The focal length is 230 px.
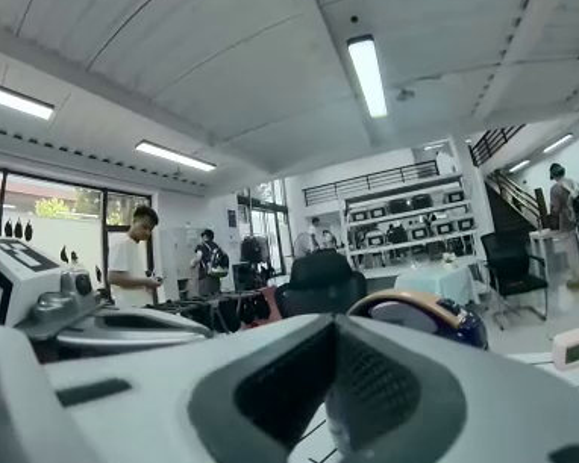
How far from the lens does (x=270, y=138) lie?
327.3cm

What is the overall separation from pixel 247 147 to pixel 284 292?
9.330ft

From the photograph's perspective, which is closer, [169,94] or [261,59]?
[261,59]

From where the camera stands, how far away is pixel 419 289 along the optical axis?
2.18 metres

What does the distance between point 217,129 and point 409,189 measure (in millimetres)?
2896

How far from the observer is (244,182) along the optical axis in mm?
4462

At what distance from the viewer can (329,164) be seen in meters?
3.82

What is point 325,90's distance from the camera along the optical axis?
222.2 centimetres

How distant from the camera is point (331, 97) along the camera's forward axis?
235.9 cm

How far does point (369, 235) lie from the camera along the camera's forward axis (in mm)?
3236

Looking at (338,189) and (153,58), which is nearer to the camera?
(153,58)

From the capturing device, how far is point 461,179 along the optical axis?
9.195ft

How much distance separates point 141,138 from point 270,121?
1787 millimetres

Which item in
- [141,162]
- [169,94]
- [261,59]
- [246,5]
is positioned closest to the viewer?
[246,5]

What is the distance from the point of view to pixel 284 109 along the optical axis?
256.1 cm

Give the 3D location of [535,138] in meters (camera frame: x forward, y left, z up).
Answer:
(2.699, -4.842, 1.788)

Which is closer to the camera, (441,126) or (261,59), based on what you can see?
(261,59)

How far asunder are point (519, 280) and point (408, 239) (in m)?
1.60

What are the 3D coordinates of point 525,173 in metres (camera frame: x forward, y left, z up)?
(3.499, -5.452, 1.262)

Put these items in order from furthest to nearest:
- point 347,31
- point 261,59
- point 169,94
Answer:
point 169,94 → point 261,59 → point 347,31

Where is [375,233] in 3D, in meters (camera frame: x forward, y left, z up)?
(3.210, -1.248, -0.049)

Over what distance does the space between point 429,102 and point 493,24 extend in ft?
4.52

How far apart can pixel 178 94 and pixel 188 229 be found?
266.7cm
